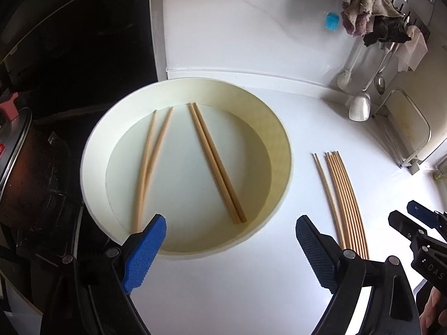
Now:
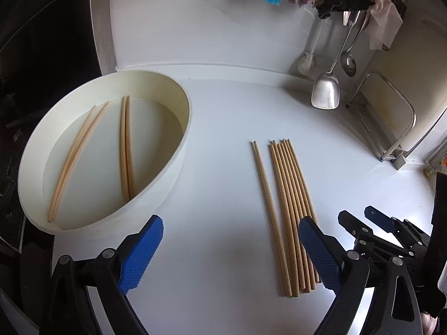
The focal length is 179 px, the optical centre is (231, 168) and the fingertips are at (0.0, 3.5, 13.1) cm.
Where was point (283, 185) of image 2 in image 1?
[340, 192]
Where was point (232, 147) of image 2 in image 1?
[299, 158]
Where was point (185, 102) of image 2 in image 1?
[273, 118]
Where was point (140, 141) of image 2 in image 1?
[228, 153]
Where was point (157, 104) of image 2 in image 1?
[229, 114]
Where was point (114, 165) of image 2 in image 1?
[206, 176]
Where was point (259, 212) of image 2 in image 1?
[327, 215]
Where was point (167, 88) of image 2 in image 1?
[243, 101]
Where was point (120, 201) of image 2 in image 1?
[229, 220]
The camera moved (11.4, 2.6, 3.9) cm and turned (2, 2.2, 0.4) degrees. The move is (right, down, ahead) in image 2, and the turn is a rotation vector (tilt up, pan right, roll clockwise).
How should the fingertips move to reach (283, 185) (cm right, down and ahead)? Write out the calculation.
Same point in image 1: (340, 192)
Lens distortion: too large to triangulate
Depth ≈ 25.3 cm
Right of the camera ≈ 7.7 cm
Down from the camera ≈ 2.5 cm
Offset = (right, down, depth) - fingertips = (7.7, 2.5, 25.3) - (0.0, 3.5, 13.1) = (7.7, -1.0, 12.2) cm
Is that point where the fingertips would close? no
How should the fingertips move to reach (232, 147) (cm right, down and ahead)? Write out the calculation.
Same point in image 1: (299, 158)
Lens distortion: too large to triangulate
Depth ≈ 28.3 cm
Right of the camera = (x - centre x) · depth / focal length = (232 - 231) · 28.3 / 179 = 0.2 cm
Down from the camera = (y - centre y) · depth / focal length = (147 - 168) · 28.3 / 179 = -3.3 cm
Offset = (right, down, depth) - fingertips = (0.2, -3.3, 28.3) - (0.0, 3.5, 13.1) = (0.2, -6.8, 15.2) cm
Is that point where the fingertips would close? no
